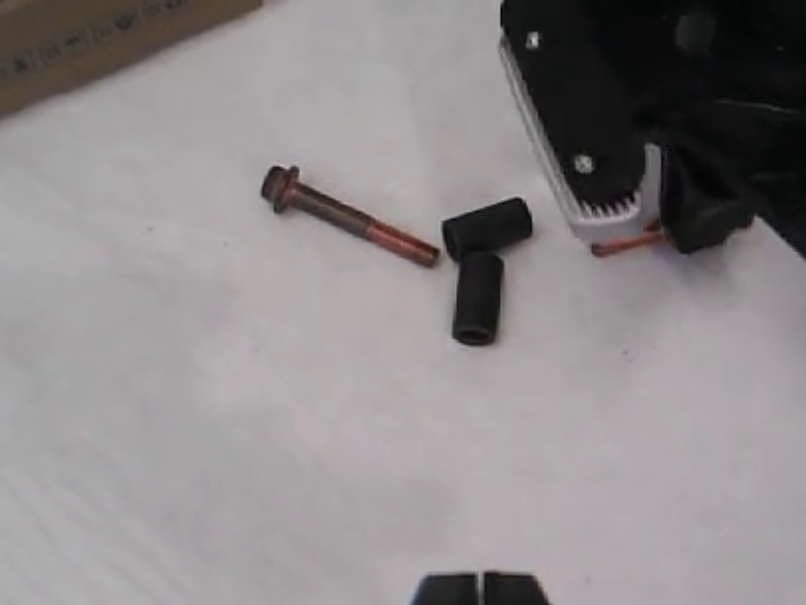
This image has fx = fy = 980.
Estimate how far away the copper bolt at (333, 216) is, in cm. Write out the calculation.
True size ≈ 6.3 cm
Endpoints: (267, 178), (410, 261)
Size in pixels = √((410 − 267)² + (261 − 178)²) = 165 px
Depth = focal length × true size / size in pixels = 980 × 6.3 / 165 = 37.4 cm
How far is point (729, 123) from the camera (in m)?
0.275
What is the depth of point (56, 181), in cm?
38.1
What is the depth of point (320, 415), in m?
0.363
